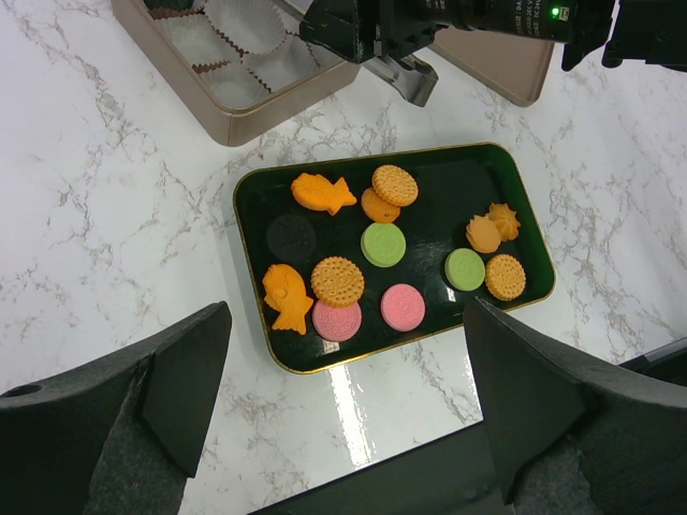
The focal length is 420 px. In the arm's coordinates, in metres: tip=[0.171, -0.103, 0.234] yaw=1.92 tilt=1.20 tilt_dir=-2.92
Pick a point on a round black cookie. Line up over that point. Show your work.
Round black cookie: pixel (290, 231)
Going straight down, the gripper lands at: (267, 352)
Offset right in the image ≈ 0.015 m
Offset up in the image ≈ 0.107 m
Image right, in the arm's axes = (cos(yaw), sin(yaw)) = (cos(1.92), sin(1.92)) = (-0.342, 0.940)
Image up, in the arm's axes = (-sin(yaw), cos(yaw)) = (-0.940, -0.342)
Move = offset right × image right + offset up × image up = 0.015 × (-0.342, 0.940) + 0.107 × (-0.940, -0.342) = (-0.106, -0.022) m
Goal = tip + move = (0.171, -0.103) + (-0.106, -0.022) = (0.065, -0.125) m
Distance to move = √((-0.106)² + (-0.022)²) = 0.108 m
Lined up already (within 0.02 m)? 0.108 ≥ 0.02, so no
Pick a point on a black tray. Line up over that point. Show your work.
Black tray: pixel (462, 179)
Going straight down, the gripper lands at: (267, 352)
Offset right in the image ≈ 0.205 m
Offset up in the image ≈ 0.195 m
Image right, in the arm's axes = (cos(yaw), sin(yaw)) = (cos(1.92), sin(1.92)) = (-0.342, 0.940)
Image up, in the arm's axes = (-sin(yaw), cos(yaw)) = (-0.940, -0.342)
Move = offset right × image right + offset up × image up = 0.205 × (-0.342, 0.940) + 0.195 × (-0.940, -0.342) = (-0.253, 0.126) m
Goal = tip + move = (0.171, -0.103) + (-0.253, 0.126) = (-0.082, 0.023) m
Distance to move = √((-0.253)² + 0.126²) = 0.283 m
Lined up already (within 0.02 m)? 0.283 ≥ 0.02, so no
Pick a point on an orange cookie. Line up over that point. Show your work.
Orange cookie: pixel (382, 211)
Going straight down, the gripper lands at: (267, 352)
Offset right in the image ≈ 0.103 m
Offset up in the image ≈ 0.136 m
Image right, in the arm's axes = (cos(yaw), sin(yaw)) = (cos(1.92), sin(1.92)) = (-0.342, 0.940)
Image up, in the arm's axes = (-sin(yaw), cos(yaw)) = (-0.940, -0.342)
Move = offset right × image right + offset up × image up = 0.103 × (-0.342, 0.940) + 0.136 × (-0.940, -0.342) = (-0.163, 0.050) m
Goal = tip + move = (0.171, -0.103) + (-0.163, 0.050) = (0.008, -0.053) m
Distance to move = √((-0.163)² + 0.050²) = 0.170 m
Lined up already (within 0.02 m)? 0.170 ≥ 0.02, so no
